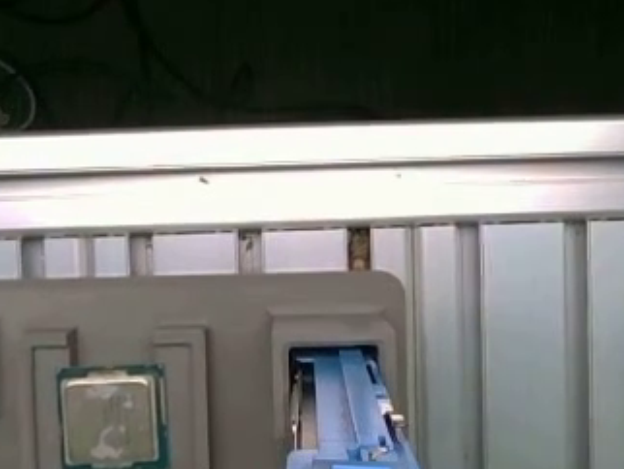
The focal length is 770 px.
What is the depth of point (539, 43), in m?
1.105
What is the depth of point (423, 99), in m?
1.108
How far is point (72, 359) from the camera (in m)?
0.265
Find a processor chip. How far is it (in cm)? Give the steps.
Position in the image: (107, 406)
Endpoints: (62, 422), (161, 416)
Span in the image = √((161 - 62)² + (422 - 416)²) = 99 px
True span ≈ 3.4 cm
Depth = focal length × true span / span in the image = 770 × 3.4 / 99 = 26.4 cm
